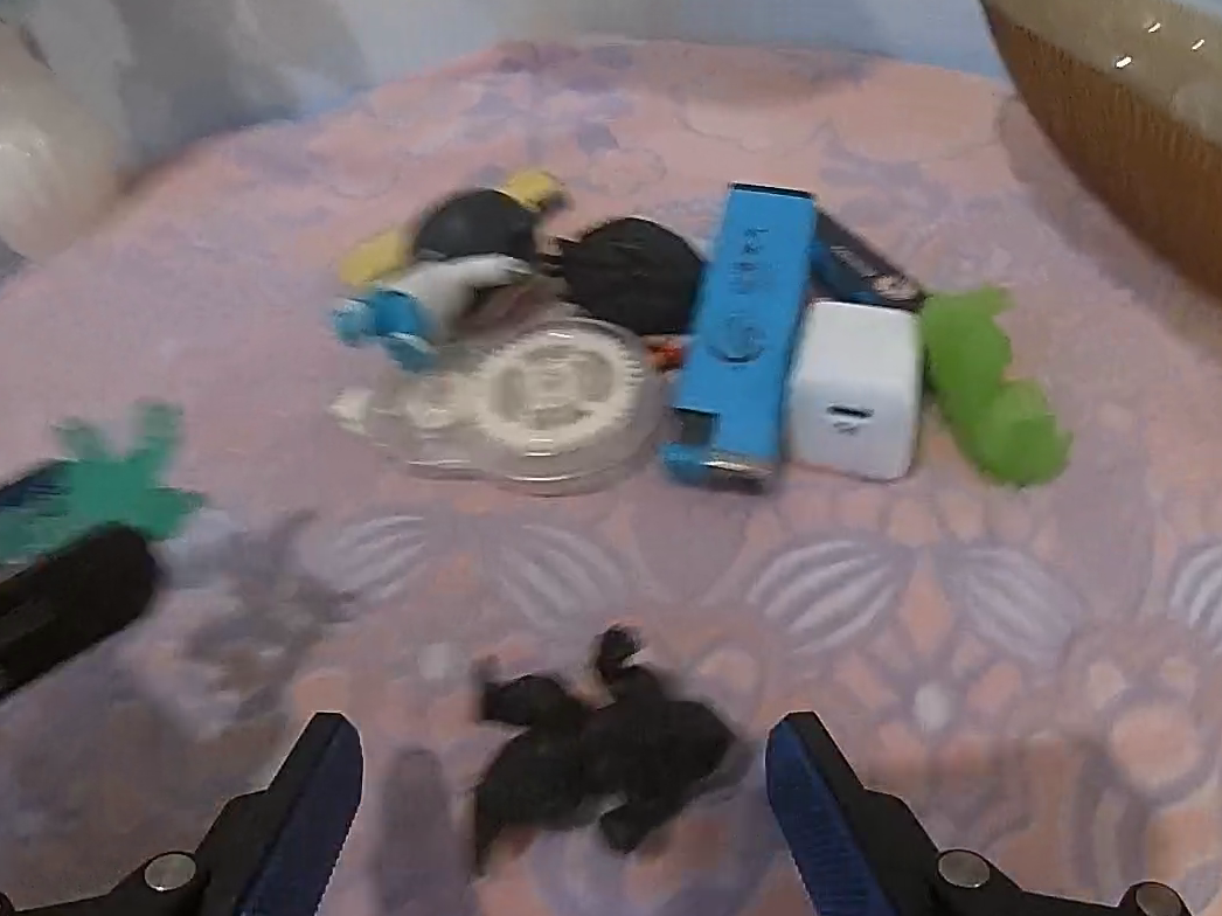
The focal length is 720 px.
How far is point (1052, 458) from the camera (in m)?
0.129
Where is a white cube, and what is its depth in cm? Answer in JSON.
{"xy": [852, 420], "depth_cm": 13.5}
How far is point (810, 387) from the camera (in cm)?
13.6
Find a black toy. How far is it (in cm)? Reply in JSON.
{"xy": [638, 757], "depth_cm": 11.7}
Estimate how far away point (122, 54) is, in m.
0.380
